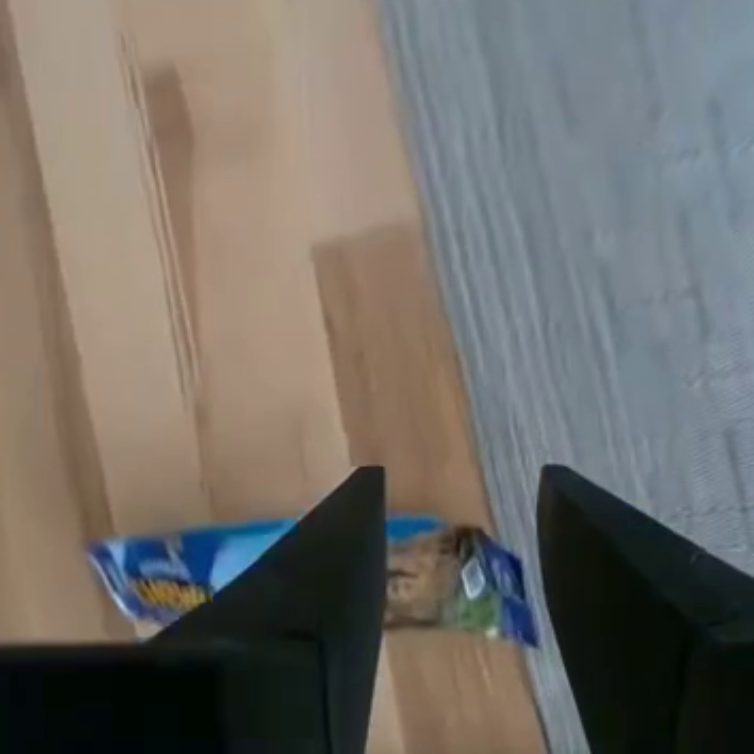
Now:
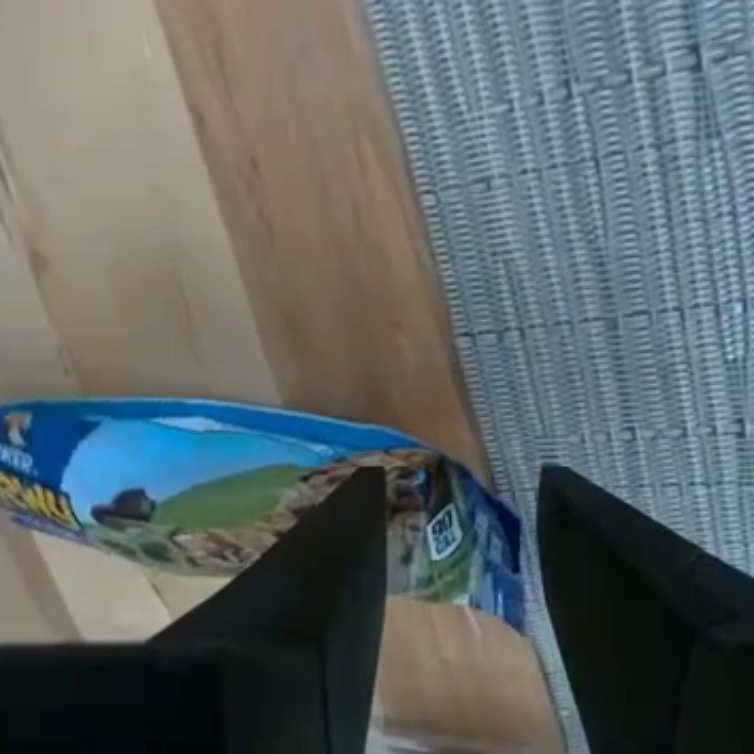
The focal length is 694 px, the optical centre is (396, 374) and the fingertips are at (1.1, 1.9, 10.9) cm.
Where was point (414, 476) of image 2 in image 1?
[451, 541]
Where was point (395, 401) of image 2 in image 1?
[438, 500]
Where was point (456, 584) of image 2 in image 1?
[486, 618]
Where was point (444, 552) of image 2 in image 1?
[475, 592]
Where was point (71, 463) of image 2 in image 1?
[213, 567]
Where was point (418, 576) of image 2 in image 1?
[461, 611]
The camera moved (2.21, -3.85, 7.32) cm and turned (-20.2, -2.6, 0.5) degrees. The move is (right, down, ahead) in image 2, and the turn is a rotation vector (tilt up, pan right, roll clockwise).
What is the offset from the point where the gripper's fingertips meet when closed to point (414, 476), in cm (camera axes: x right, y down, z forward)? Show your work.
In image 1: (451, 541)
Lens distortion: small
With the camera's turn undone = (451, 541) rotated by (20.2, 2.6, -0.5) degrees = (482, 292)
Disparity in y = 292 − 476 = -184 px
Pixels from centre = 292 − 374 = -82 px
Depth = (focal length × move down − pixels from centre × move ahead) ÷ disparity = (694 × (-3.85) − (-82) × 7.32) ÷ (-184) = (-2671.9 − (-600.24)) ÷ (-184) = -2071.66 ÷ (-184) = 11.3 cm
Right of the camera = (x − centre x) × depth ÷ focal length = (414 − 396) × 11.3 ÷ 694 = 0.3 cm
Down from the camera = (y − centre y) × depth ÷ focal length = (476 − 374) × 11.3 ÷ 694 = 1.7 cm
Offset = (right, down, depth) − fingertips = (0.3, 1.7, 11.3) − (1.1, 1.9, 10.9) = (-0.8, -0.2, 0.4) cm
Between the fingers? yes
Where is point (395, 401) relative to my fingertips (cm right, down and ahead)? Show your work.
In image 1: (438, 500)
Lens distortion: small
With the camera's turn undone = (438, 500) rotated by (20.2, 2.6, -0.5) degrees = (470, 252)
Disparity in y = 252 − 401 = -149 px
Pixels from centre = 252 − 374 = -122 px
Depth = (focal length × move down − pixels from centre × move ahead) ÷ disparity = (694 × (-3.85) − (-122) × 7.32) ÷ (-149) = (-2671.9 − (-893.04)) ÷ (-149) = -1778.86 ÷ (-149) = 11.9 cm
Right of the camera = (x − centre x) × depth ÷ focal length = (395 − 396) × 11.9 ÷ 694 = 0.0 cm
Down from the camera = (y − centre y) × depth ÷ focal length = (401 − 374) × 11.9 ÷ 694 = 0.5 cm
Offset = (right, down, depth) − fingertips = (0.0, 0.5, 11.9) − (1.1, 1.9, 10.9) = (-1.1, -1.4, 1.0) cm
Between the fingers? maybe
